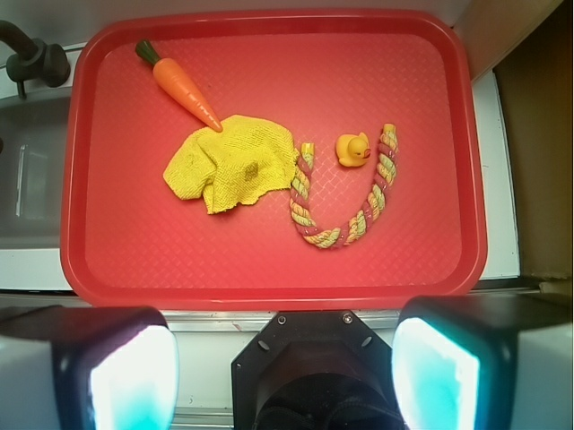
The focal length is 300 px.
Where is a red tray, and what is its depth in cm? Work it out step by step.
Location: (270, 268)
Endpoints: (65, 163), (478, 159)
Apparent size = sqrt((478 - 65)**2 + (163 - 159)**2) = 413 px
Real size ~ 40.4 cm
Distance from the camera = focal length * real size / apparent size = 300 * 40.4 / 413 = 29.3 cm
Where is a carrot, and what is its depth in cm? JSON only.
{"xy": [184, 90], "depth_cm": 28.5}
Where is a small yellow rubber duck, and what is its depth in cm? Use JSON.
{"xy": [352, 148], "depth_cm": 27.3}
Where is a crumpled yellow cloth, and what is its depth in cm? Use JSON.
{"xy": [232, 165], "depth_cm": 27.0}
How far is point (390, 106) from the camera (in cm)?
29.0
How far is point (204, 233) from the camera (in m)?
0.28
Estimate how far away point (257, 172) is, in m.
0.28
